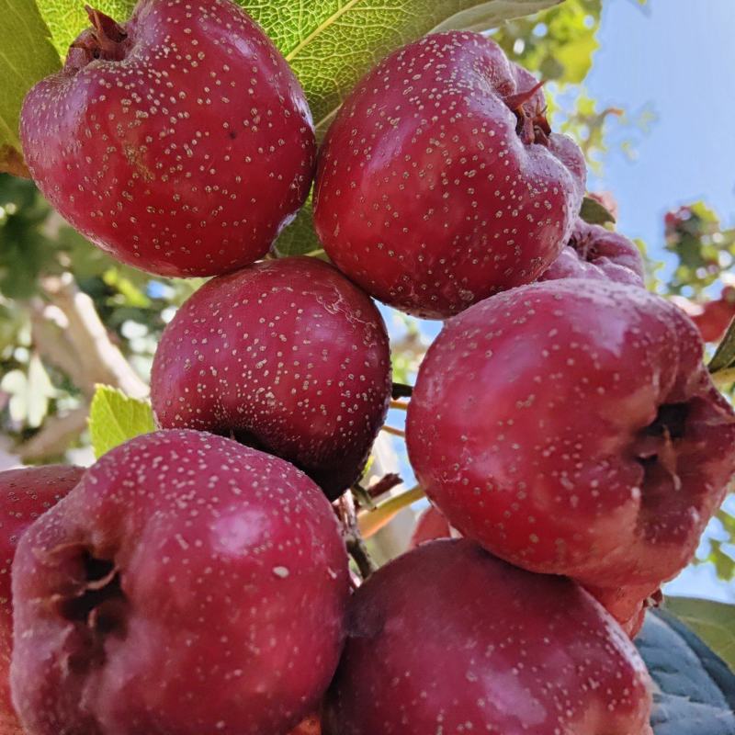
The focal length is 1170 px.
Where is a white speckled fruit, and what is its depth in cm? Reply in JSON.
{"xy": [446, 177], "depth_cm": 9.7}
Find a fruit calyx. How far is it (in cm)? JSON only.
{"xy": [92, 605], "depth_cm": 8.5}
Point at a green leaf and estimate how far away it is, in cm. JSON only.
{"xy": [117, 419], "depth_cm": 13.8}
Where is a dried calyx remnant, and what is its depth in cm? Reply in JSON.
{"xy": [527, 118], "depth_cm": 10.3}
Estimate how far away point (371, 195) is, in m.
0.101
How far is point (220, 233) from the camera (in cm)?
10.3
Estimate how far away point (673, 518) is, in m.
0.089
